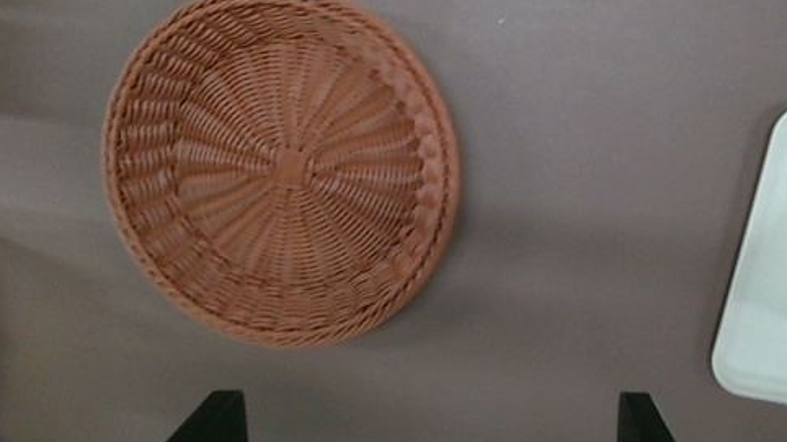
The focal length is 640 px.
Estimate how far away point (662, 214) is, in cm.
54.9
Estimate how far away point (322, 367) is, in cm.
58.9
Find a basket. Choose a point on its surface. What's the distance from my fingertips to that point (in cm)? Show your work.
Where the fingertips would meet: at (437, 401), depth: about 16.3 cm
Basket: at (281, 149), depth: about 54.0 cm
Forward = object depth - fingertip depth = 54.0 - 16.3 = 37.7 cm
Right of the fingertips: about -16.1 cm
Down from the fingertips: about -9.5 cm
Distance = sqrt(forward^2 + right^2 + down^2) = sqrt(37.7^2 + (-16.1)^2 + (-9.5)^2) = 42.1 cm
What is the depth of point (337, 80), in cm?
52.8
